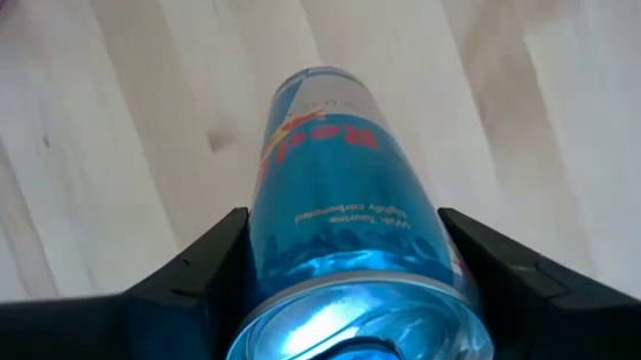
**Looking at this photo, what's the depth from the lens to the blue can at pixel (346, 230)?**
about 2.8 inches

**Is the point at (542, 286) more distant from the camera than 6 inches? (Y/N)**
N

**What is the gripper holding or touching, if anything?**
A Red Bull can

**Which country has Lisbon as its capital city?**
Portugal

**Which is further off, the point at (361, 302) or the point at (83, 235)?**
the point at (83, 235)

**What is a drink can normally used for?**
It is normally used to hold a beverage for someone to drink.

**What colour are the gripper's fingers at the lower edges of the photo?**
The gripper's fingers are black.

